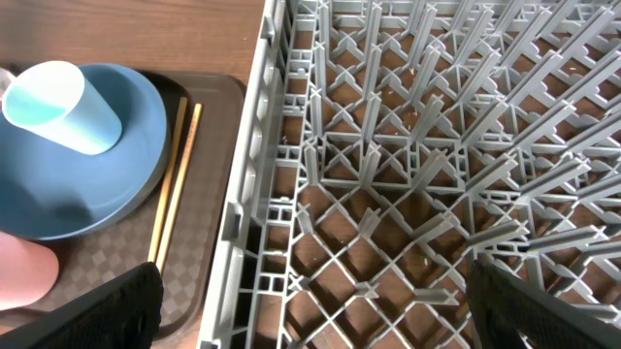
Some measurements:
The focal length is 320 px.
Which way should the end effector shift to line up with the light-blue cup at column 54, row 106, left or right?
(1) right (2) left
2
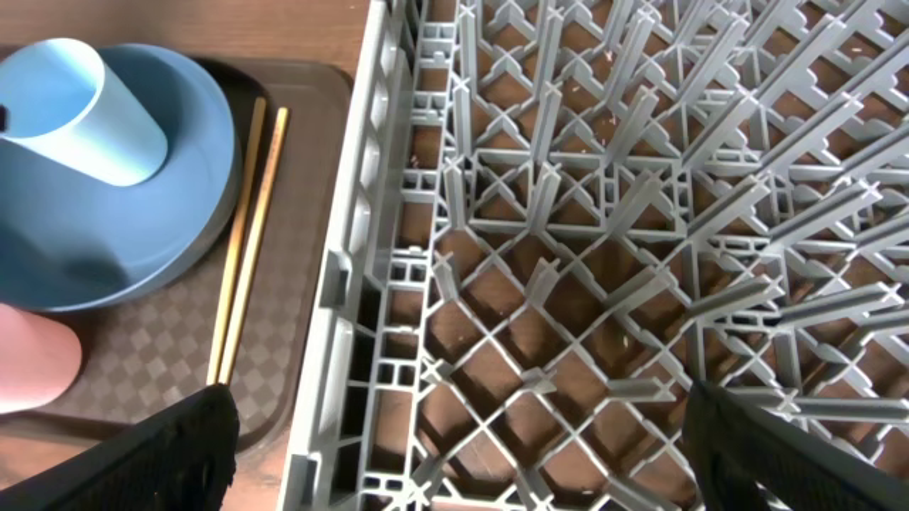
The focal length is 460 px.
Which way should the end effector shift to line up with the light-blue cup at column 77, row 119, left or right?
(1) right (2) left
2
